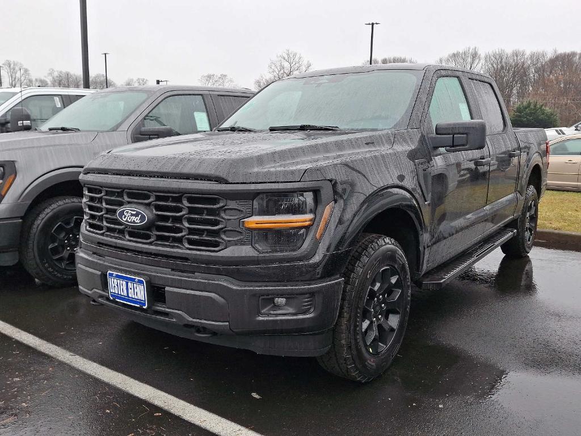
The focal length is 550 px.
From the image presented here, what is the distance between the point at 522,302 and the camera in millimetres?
4926

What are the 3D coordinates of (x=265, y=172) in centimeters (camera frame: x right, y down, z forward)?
(-13, -23, 278)

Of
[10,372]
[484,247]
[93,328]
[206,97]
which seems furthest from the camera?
[206,97]

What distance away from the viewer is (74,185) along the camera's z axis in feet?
17.0

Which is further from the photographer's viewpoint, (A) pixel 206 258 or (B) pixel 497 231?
(B) pixel 497 231

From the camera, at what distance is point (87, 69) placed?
15.3 metres

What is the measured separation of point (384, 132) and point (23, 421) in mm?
2656

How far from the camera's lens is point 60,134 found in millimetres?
5141

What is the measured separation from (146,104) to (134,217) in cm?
305

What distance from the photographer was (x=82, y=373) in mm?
3389

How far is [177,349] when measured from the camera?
12.4 ft

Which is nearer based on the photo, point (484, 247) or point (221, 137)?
point (221, 137)

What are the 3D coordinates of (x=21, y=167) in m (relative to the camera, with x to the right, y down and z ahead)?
(-2.30, -0.43, 4.67)

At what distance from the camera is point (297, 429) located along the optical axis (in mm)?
2789

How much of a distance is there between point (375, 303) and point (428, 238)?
76cm

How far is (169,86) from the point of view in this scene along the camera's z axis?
20.0ft

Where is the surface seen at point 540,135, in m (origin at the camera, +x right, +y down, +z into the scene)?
(2.94, -0.97, 6.43)

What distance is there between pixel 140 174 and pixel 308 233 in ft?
3.36

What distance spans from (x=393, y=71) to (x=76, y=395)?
3.16 m

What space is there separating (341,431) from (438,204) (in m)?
1.77

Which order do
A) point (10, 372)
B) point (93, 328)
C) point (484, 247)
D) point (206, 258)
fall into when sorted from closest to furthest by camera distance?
point (206, 258) < point (10, 372) < point (93, 328) < point (484, 247)

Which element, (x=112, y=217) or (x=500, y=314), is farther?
(x=500, y=314)

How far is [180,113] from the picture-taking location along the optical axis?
6102 mm
